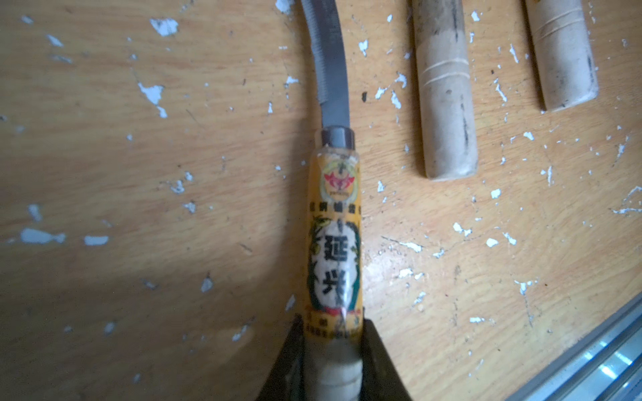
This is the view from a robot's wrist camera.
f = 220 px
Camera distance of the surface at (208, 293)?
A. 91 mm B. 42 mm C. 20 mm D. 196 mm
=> A.
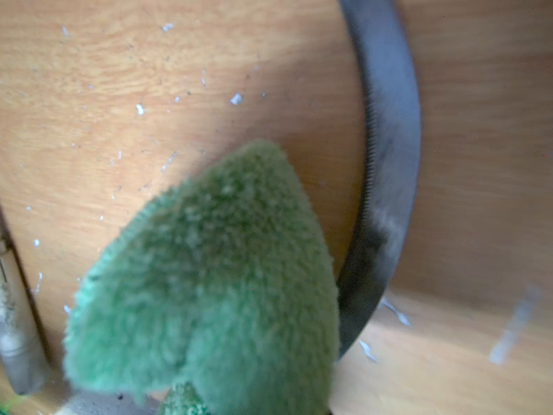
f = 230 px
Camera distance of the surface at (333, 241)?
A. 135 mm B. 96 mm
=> B.
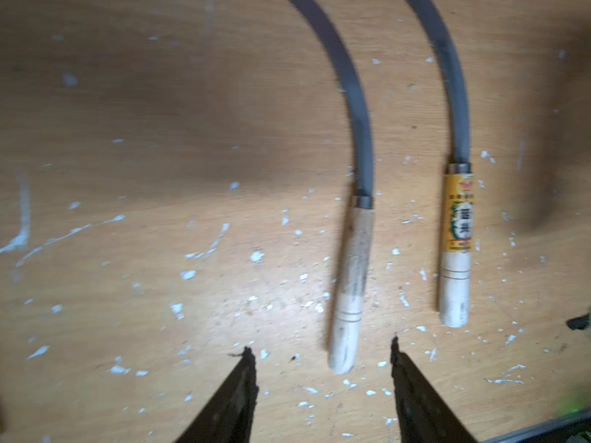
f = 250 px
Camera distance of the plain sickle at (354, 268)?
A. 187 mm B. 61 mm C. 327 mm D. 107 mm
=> A.
